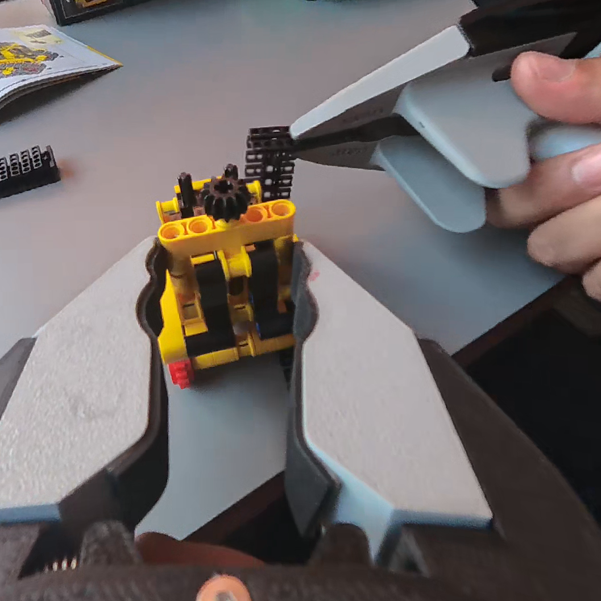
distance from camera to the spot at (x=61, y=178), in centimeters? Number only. 23.7
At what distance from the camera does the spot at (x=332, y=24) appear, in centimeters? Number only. 36.5
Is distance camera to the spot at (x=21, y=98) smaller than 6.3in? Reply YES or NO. NO
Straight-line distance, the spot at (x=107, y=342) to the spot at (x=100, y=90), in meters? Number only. 0.276
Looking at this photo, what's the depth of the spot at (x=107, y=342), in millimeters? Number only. 87
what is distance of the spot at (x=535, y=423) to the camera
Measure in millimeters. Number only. 320
